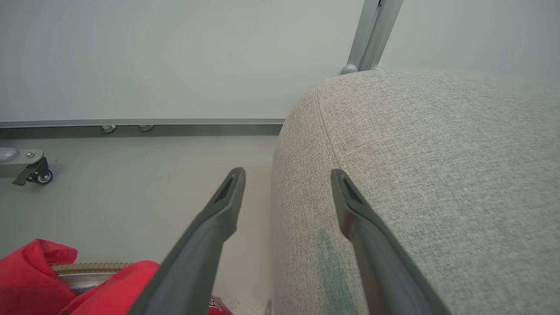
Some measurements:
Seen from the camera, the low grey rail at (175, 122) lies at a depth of 582 millimetres.
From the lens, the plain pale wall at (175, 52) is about 452 millimetres away.
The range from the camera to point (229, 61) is 478 millimetres.
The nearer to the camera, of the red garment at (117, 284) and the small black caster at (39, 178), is the red garment.
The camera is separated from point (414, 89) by 201 millimetres.
